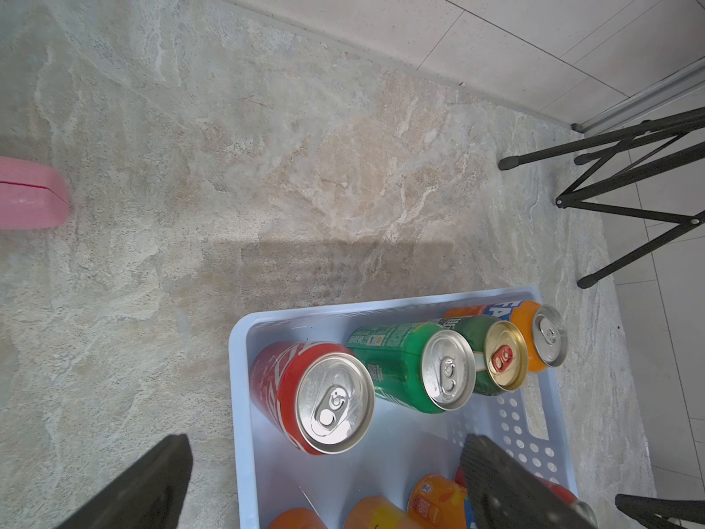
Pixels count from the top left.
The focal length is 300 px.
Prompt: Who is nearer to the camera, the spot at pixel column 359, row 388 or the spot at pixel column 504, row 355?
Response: The spot at pixel column 359, row 388

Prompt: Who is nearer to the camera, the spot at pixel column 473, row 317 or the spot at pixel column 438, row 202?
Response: The spot at pixel column 473, row 317

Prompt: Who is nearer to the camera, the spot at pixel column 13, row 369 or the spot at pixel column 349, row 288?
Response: The spot at pixel column 13, row 369

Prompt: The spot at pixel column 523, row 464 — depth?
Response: 0.347 metres

